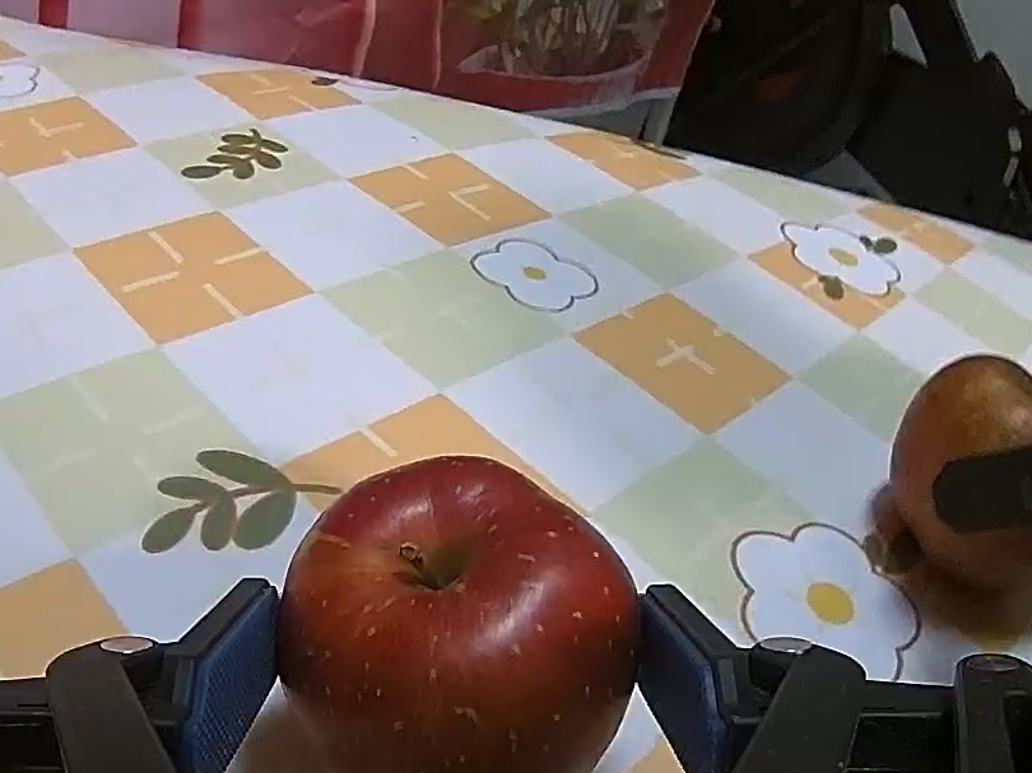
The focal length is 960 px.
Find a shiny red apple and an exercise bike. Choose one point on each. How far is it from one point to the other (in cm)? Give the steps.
Shiny red apple: at (460, 628), depth: about 12.7 cm
Exercise bike: at (800, 77), depth: about 127.0 cm
Gap across the image: about 68.4 cm
Depth gap = 127.0 - 12.7 = 114.3 cm
Distance = sqrt(gap across the image^2 + depth gap^2) = sqrt(68.4^2 + 114.3^2) = 133.2 cm
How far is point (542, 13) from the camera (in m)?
1.045
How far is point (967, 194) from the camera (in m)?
1.144
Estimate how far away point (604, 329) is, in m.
0.305
